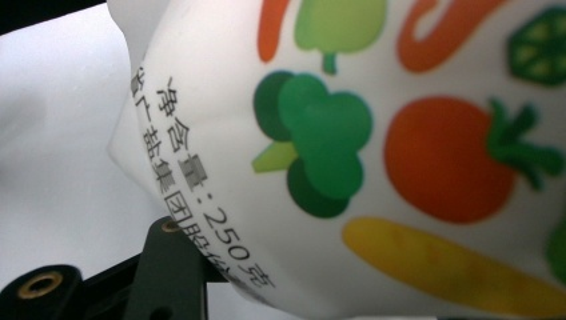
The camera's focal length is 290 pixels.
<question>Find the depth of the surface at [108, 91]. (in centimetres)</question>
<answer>~22.1 cm.</answer>
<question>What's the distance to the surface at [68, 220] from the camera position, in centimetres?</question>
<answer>~15.4 cm.</answer>
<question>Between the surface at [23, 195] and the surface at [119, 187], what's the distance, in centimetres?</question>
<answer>~5.9 cm.</answer>
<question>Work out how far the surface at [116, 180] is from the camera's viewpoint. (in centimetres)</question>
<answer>~16.7 cm.</answer>
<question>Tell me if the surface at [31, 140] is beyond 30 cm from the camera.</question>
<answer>No.</answer>
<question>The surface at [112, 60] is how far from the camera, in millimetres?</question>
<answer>~248 mm.</answer>
